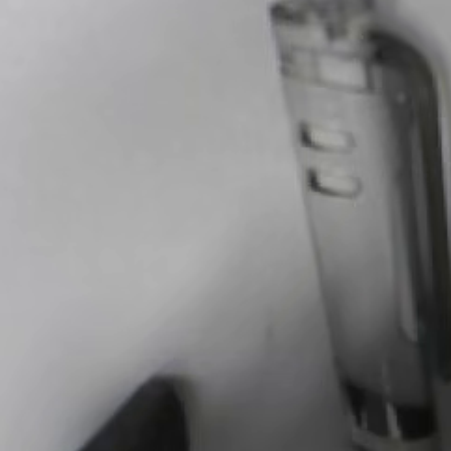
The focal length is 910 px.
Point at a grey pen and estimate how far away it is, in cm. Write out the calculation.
Pixel: (362, 92)
Edges: (317, 262), (449, 238)
Size in the image = √((449 − 317)² + (262 − 238)²) = 134 px
True size ≈ 1.5 cm
Distance from the camera = focal length × true size ÷ size in the image = 910 × 1.5 ÷ 134 = 10.2 cm
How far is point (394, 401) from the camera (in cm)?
10.5
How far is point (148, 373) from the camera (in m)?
0.114
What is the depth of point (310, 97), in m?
0.096
